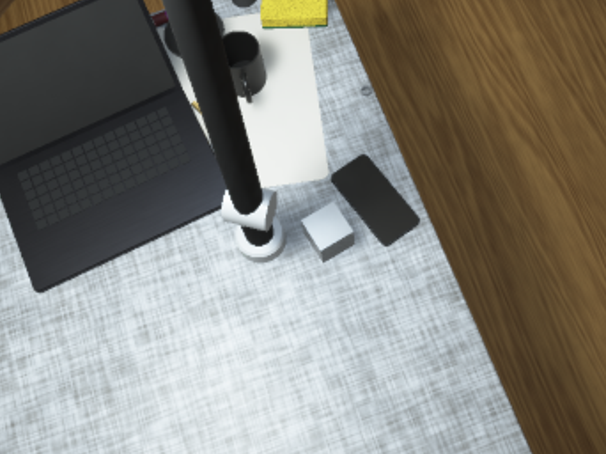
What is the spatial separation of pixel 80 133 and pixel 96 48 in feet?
0.503

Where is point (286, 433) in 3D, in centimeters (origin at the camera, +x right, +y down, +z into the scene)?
(-2.4, 29.3, 132.3)

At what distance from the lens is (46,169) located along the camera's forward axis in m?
1.494

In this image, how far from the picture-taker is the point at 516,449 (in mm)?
1288

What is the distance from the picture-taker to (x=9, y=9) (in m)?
2.575

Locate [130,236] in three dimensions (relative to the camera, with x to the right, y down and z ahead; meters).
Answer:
(-0.270, 0.015, 1.439)

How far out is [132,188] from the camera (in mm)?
1469

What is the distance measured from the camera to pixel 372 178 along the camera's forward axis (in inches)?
56.88

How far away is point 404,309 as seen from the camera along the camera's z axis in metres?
1.373

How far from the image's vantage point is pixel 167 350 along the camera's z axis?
4.532 feet

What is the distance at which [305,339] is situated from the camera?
136.9 cm

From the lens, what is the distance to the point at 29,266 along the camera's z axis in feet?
4.710

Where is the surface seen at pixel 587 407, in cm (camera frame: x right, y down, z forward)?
(63.0, 39.8, 205.2)
